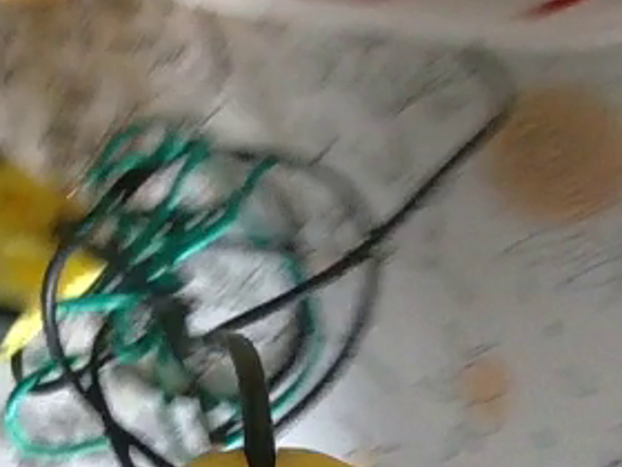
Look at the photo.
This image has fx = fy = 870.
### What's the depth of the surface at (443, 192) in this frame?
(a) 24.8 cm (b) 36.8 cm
(a) 24.8 cm

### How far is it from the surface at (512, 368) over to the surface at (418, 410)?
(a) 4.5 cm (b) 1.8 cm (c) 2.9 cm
(c) 2.9 cm

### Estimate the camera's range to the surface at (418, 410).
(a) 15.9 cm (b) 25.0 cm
(b) 25.0 cm

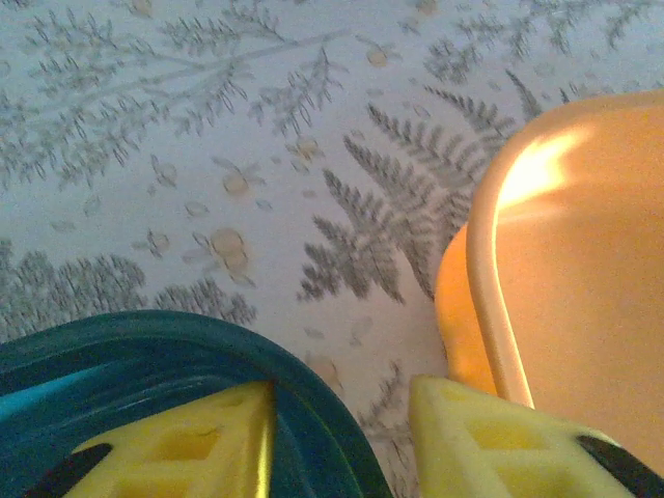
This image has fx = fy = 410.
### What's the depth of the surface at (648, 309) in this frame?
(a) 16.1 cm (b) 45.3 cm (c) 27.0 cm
(a) 16.1 cm

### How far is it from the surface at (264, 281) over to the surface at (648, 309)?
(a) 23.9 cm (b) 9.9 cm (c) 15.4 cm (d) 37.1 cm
(c) 15.4 cm

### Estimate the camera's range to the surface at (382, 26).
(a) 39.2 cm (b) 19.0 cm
(b) 19.0 cm

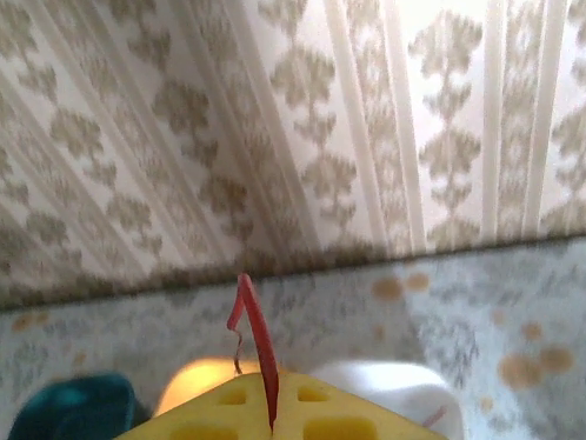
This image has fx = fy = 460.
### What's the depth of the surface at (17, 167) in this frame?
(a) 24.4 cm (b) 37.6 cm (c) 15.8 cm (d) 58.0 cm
(d) 58.0 cm

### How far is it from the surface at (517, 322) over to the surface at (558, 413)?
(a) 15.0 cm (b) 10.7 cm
(b) 10.7 cm

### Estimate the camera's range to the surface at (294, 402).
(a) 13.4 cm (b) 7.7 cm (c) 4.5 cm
(b) 7.7 cm

